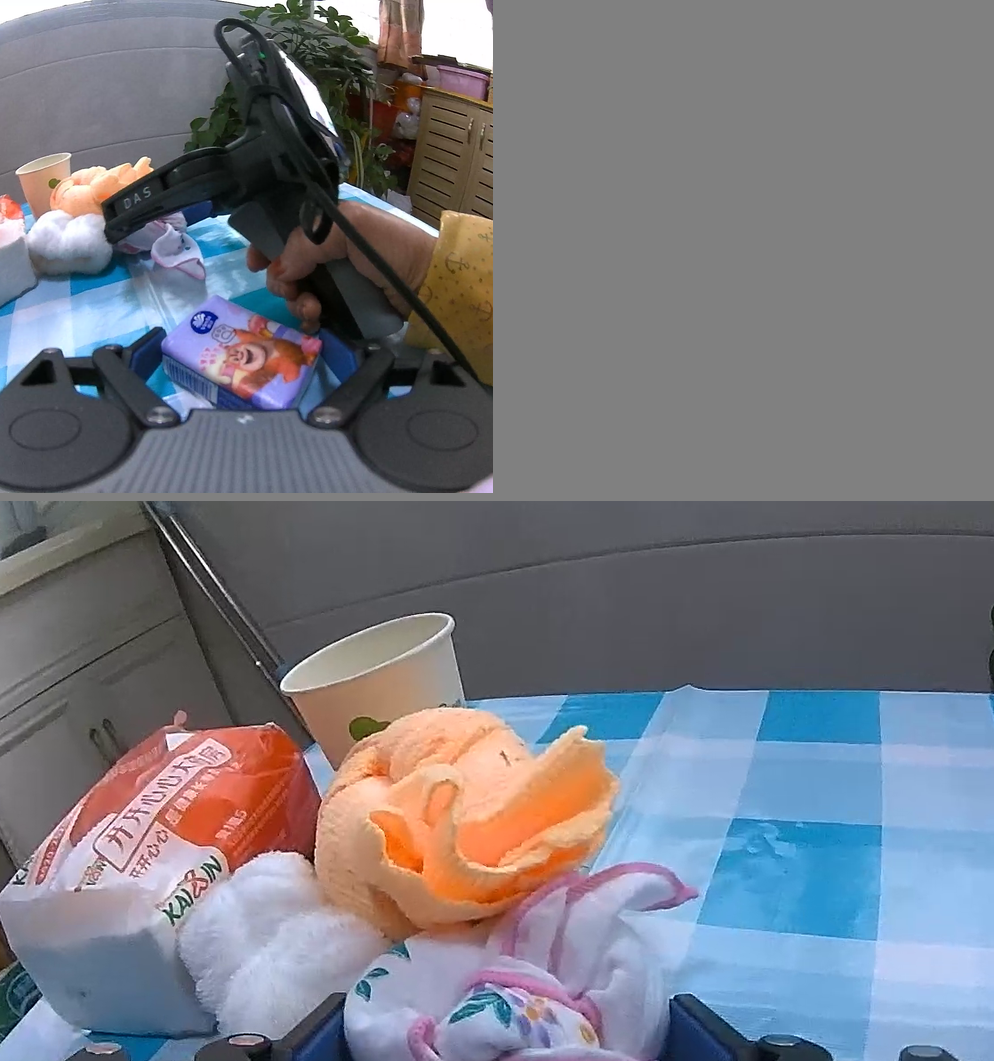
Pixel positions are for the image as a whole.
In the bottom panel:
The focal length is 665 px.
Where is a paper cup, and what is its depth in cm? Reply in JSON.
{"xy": [379, 685], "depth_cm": 21.7}
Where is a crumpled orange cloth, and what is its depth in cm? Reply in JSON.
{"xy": [460, 819], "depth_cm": 14.1}
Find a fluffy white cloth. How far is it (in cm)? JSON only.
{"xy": [264, 944], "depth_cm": 16.8}
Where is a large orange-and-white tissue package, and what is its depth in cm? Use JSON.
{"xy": [141, 889], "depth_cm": 18.2}
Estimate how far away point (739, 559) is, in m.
0.63
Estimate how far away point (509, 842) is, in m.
0.14
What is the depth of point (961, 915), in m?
0.16
